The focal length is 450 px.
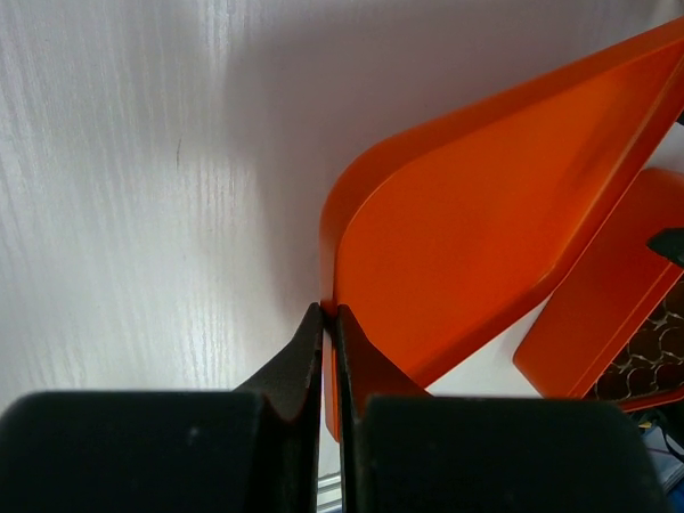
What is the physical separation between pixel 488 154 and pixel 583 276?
205 millimetres

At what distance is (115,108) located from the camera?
0.154 metres

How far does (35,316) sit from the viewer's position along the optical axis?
0.186 metres

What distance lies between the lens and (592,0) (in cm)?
20.1

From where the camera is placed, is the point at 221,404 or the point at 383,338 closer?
the point at 221,404

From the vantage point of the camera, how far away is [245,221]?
0.199m

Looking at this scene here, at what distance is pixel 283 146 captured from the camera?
0.186 meters

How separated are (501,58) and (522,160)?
0.063 meters

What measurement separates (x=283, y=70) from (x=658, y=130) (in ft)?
0.578

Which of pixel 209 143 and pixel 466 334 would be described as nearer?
pixel 209 143

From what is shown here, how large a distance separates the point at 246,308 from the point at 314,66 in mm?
120

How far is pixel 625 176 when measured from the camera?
22.7 centimetres

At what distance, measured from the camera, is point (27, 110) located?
14.4 cm

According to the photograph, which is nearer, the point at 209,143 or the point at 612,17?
the point at 209,143

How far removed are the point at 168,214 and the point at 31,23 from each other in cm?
7.6

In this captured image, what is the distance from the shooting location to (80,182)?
0.163 m

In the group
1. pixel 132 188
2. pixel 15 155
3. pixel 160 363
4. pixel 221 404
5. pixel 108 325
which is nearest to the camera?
pixel 221 404

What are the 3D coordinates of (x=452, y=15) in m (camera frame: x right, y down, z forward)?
(0.045, -0.098, 0.181)

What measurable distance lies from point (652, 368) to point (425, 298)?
0.299 meters

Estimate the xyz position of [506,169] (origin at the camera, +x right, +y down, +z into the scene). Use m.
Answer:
(0.060, -0.032, 0.164)

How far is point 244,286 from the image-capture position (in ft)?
0.719

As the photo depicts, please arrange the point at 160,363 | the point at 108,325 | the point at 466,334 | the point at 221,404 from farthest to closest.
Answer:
the point at 466,334 → the point at 160,363 → the point at 108,325 → the point at 221,404

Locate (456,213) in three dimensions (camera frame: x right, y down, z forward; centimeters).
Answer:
(4.1, -1.5, 16.2)
